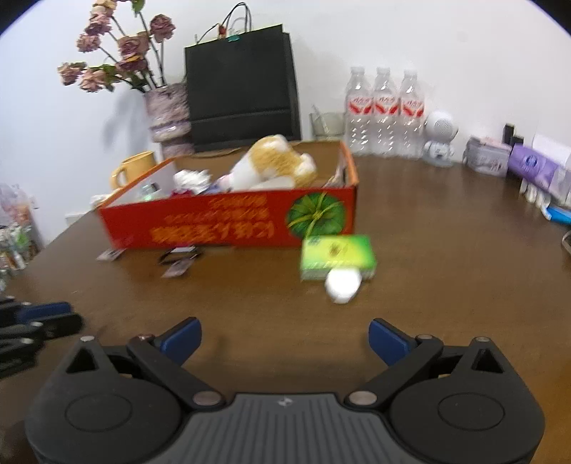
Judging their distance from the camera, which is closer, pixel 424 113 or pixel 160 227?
pixel 160 227

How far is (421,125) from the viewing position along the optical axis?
20.29 inches

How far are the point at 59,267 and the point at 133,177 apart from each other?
0.33 meters

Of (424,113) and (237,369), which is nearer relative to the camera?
(237,369)

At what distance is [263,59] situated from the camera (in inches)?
17.74

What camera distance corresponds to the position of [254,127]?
0.55 m

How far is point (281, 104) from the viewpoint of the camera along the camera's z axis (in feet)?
1.65

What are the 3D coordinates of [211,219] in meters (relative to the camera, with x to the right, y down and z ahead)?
(-0.081, -0.040, 0.280)

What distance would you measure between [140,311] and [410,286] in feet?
0.85

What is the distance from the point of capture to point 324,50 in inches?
19.66

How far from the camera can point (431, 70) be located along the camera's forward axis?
0.46m

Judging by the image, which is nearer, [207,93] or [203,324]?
[203,324]

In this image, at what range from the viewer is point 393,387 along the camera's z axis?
5.9 cm

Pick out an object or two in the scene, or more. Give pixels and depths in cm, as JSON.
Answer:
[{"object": "white round case", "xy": [343, 282], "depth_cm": 22.0}, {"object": "black carabiner", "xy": [178, 254], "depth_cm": 30.2}, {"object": "green tissue pack", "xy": [337, 255], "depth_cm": 23.8}]

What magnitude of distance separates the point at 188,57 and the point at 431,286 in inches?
26.39

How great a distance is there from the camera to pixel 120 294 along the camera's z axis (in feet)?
0.83

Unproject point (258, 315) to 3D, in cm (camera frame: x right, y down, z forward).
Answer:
(-2.3, 4.9, 21.7)

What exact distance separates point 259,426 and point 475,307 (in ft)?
0.75
